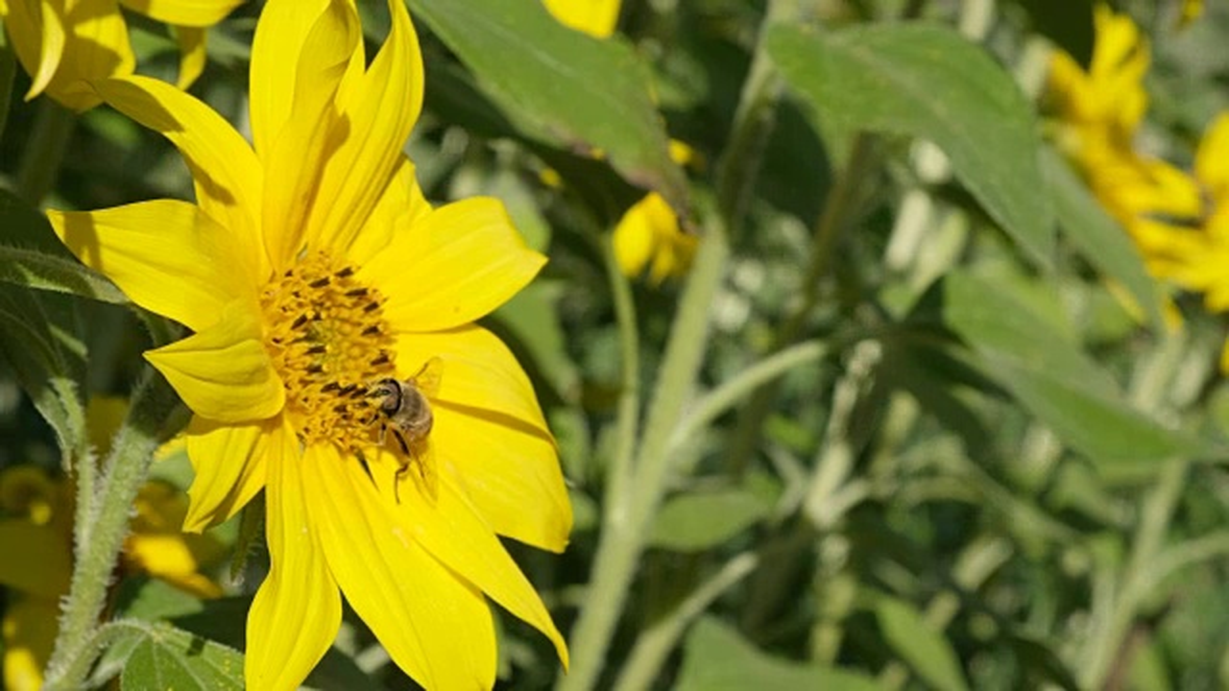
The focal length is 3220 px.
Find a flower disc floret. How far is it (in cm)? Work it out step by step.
Position in the image: (327, 350)
Opposite edges: (312, 254), (344, 448)
Span in the image = √((344 - 312)² + (448 - 254)²) = 197 px
Physical span ≈ 2.4 cm
Depth = focal length · physical span / span in the image = 3220 · 2.4 / 197 = 39.2 cm
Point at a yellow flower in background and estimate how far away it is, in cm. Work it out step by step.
Position in the image: (653, 240)
Opposite edges: (632, 206), (673, 275)
Span in the image = √((673 - 632)² + (275 - 206)²) = 80 px
Physical span ≈ 1.6 cm
Depth = focal length · physical span / span in the image = 3220 · 1.6 / 80 = 64.4 cm
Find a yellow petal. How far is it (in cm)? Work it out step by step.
Position in the image: (467, 546)
Opposite edges: (379, 457), (567, 649)
Span in the image = √((567 - 379)² + (649 - 457)²) = 269 px
Physical span ≈ 3.2 cm
Depth = focal length · physical span / span in the image = 3220 · 3.2 / 269 = 38.3 cm
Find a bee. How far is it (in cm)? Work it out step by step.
Position in the image: (409, 421)
Opposite edges: (400, 501), (408, 379)
Span in the image = √((408 - 400)² + (501 - 379)²) = 122 px
Physical span ≈ 1.5 cm
Depth = focal length · physical span / span in the image = 3220 · 1.5 / 122 = 39.6 cm
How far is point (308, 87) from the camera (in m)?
0.368
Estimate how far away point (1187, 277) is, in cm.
71.7
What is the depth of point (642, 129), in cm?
41.6
